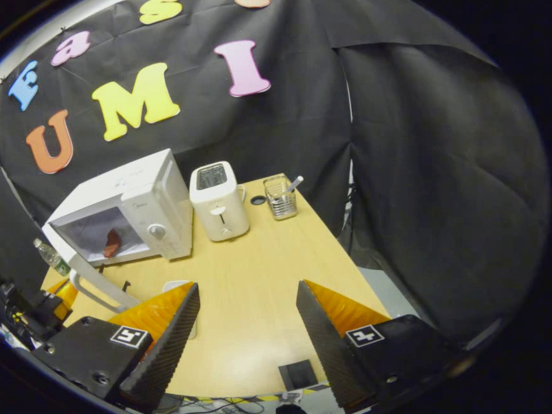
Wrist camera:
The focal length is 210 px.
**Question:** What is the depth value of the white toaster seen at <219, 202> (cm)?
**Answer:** 49.3

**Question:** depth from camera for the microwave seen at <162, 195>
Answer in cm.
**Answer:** 43.3

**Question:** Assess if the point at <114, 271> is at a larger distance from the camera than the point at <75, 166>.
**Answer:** no

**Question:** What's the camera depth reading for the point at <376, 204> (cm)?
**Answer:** 102.6

